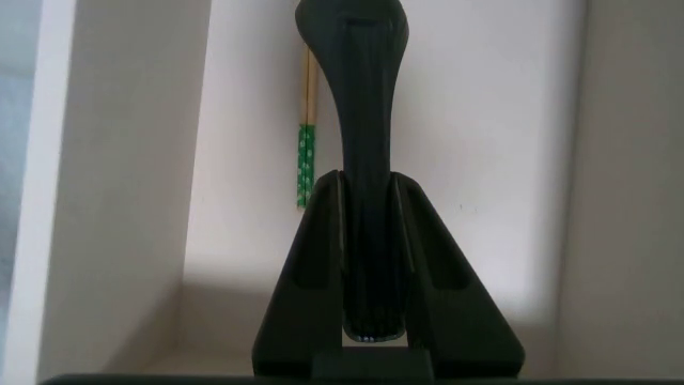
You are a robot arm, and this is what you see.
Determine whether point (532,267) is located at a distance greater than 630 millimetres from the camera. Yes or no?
no

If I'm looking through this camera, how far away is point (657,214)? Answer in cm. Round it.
about 20 centimetres

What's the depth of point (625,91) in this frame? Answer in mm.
about 228 millimetres

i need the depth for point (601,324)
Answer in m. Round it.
about 0.23 metres

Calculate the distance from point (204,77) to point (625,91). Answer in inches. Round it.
about 13 inches

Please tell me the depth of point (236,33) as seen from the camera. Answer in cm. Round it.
about 31 centimetres

